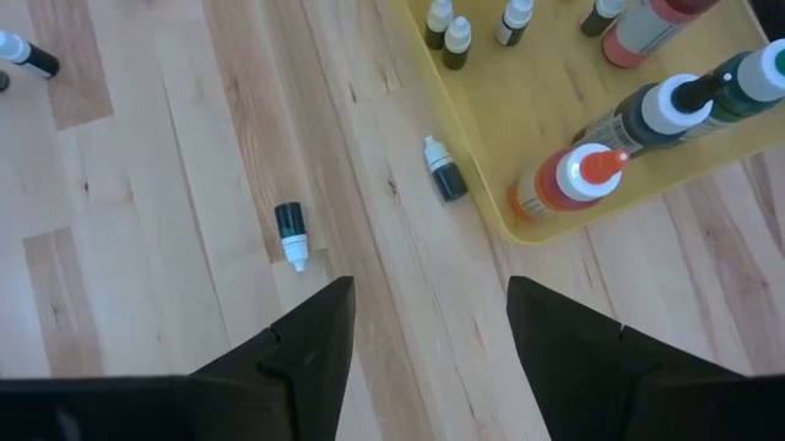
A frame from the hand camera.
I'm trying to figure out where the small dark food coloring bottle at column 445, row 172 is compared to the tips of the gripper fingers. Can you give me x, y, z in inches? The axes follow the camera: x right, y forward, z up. (1.0, 6.6, 2.1)
